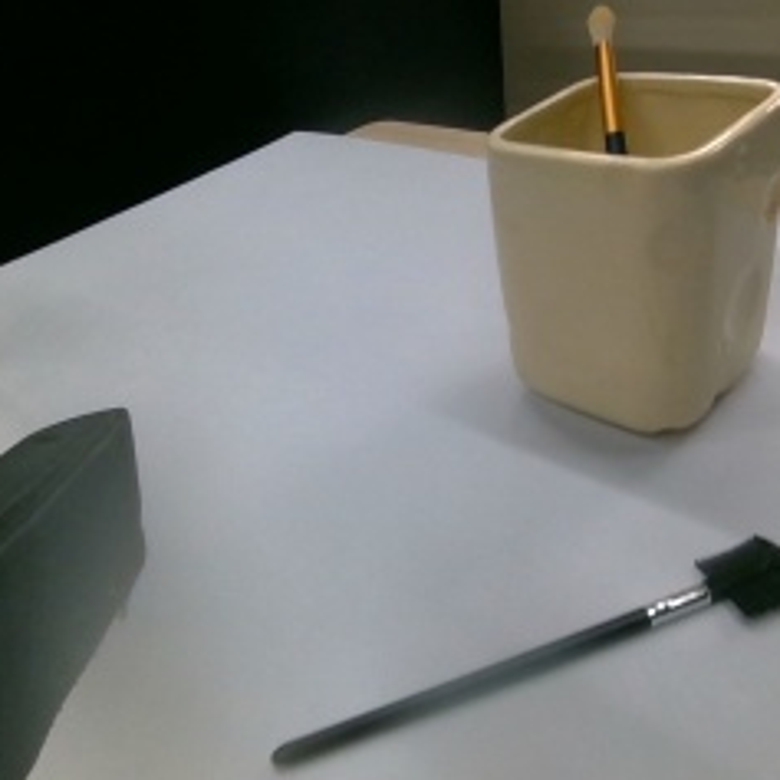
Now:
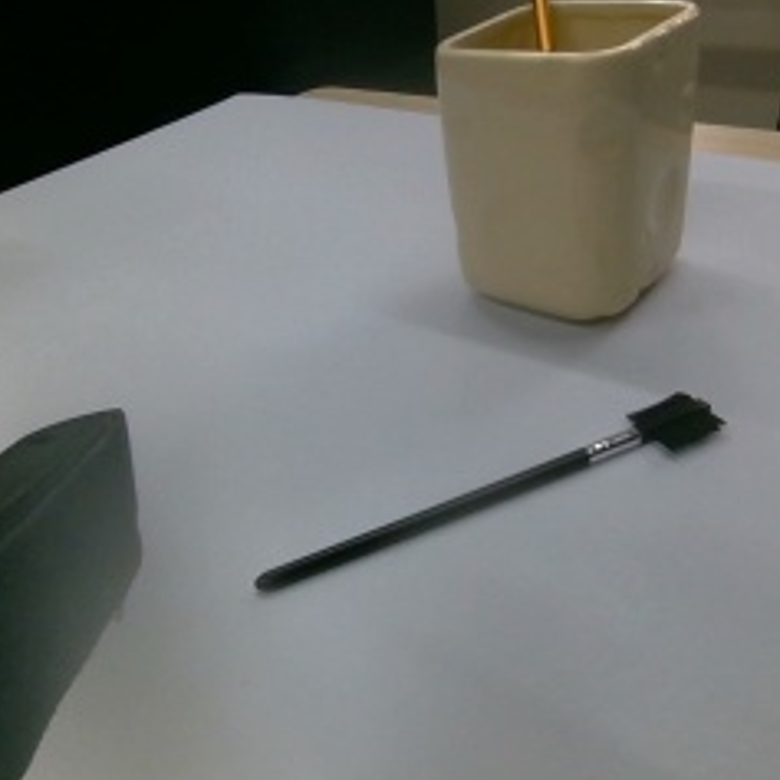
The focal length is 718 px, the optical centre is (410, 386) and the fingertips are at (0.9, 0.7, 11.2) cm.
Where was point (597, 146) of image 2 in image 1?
[668, 257]
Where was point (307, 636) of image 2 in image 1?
out of view
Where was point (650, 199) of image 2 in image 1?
[727, 305]
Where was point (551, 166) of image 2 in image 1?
[614, 276]
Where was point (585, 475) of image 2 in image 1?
[642, 642]
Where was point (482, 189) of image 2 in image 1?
[537, 291]
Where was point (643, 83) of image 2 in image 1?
[723, 186]
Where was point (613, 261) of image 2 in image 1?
[684, 375]
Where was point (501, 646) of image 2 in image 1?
out of view
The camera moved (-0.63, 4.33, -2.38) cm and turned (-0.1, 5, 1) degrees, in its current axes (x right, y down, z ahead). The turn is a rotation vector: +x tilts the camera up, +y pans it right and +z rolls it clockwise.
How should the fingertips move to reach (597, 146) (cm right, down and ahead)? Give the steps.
In image 1: (668, 257)
Lens distortion: small
Corrected for the turn = (668, 257) rotated by (0.1, -5, -1) degrees = (597, 255)
Shift in y = 255 - 146 = 109 px
Pixels from centre = 255 - 386 = -131 px
Depth = (focal length * move down - pixels from centre * move ahead) / shift = (718 * 4.33 - (-131) * (-2.38)) / 109 = (3108.94 - 311.78) / 109 = 2797.16 / 109 = 25.7 cm
Right of the camera = (x - centre x) * depth / focal length = (597 - 410) * 25.7 / 718 = 6.7 cm
Down from the camera = (y - centre y) * depth / focal length = (146 - 386) * 25.7 / 718 = -8.6 cm
Offset = (right, down, depth) - fingertips = (6.7, -8.6, 25.7) - (0.9, 0.7, 11.2) = (5.8, -9.3, 14.5) cm
Would the fingertips close on that exact spot? no
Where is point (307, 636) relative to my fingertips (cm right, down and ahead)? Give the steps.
In image 1: out of view, so can't triangulate
Depth: about 20.3 cm
Right of the camera = (x - centre x) * depth / focal length = (307 - 410) * 20.3 / 718 = -2.9 cm
Down from the camera = (y - centre y) * depth / focal length = (636 - 386) * 20.3 / 718 = 7.1 cm
Offset = (right, down, depth) - fingertips = (-2.9, 7.1, 20.3) - (0.9, 0.7, 11.2) = (-3.8, 6.4, 9.1) cm
Would the fingertips close on that exact spot? no
